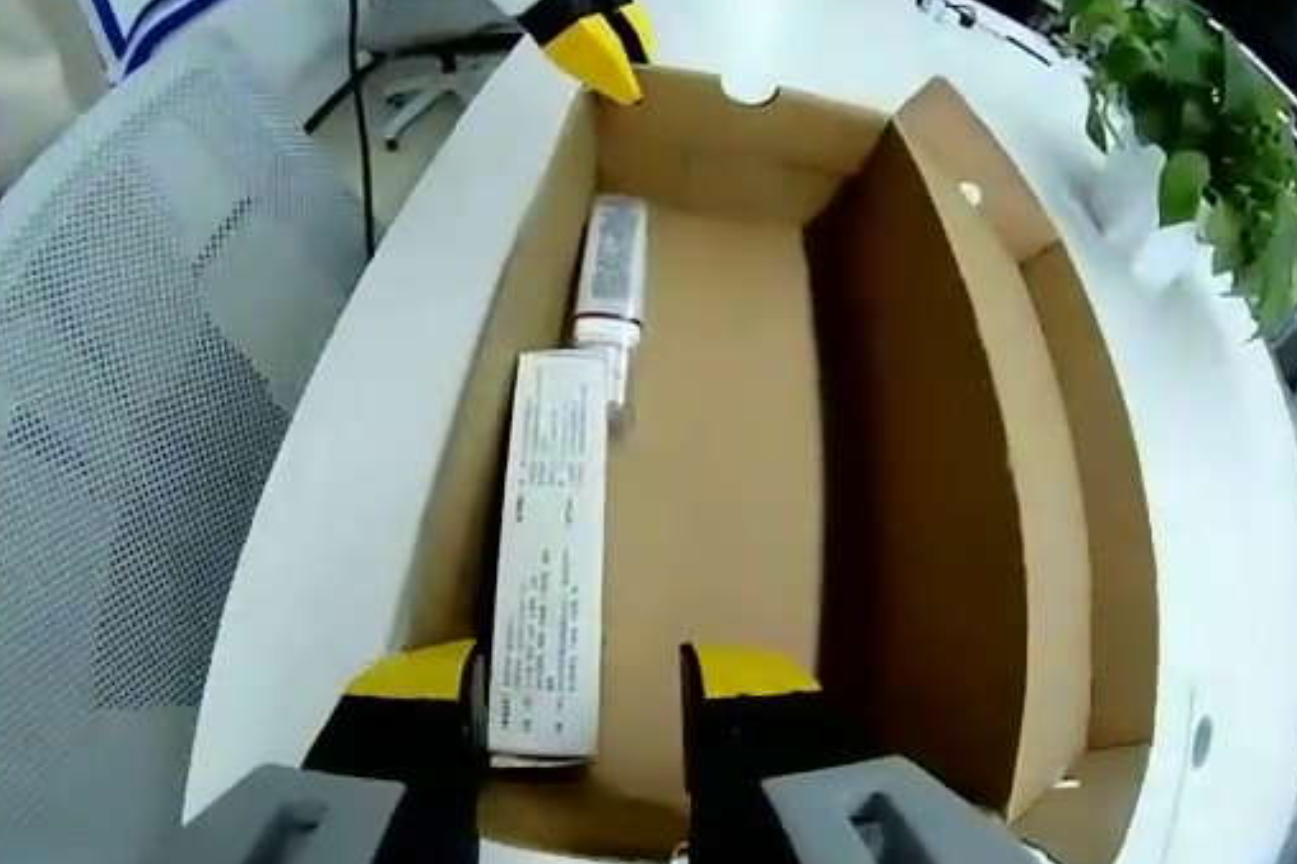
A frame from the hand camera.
### Tell me if the long white carton at [546, 592] would slide into a 60 mm opening without touching the sides.
Options: No | Yes
Yes

